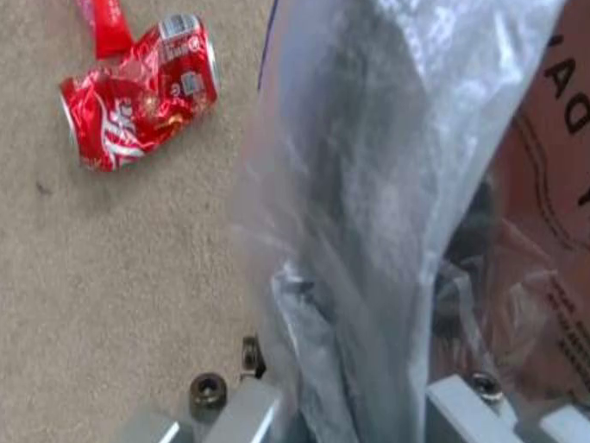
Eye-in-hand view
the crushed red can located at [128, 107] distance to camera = 13.9 inches
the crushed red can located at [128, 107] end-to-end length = 5.1 inches
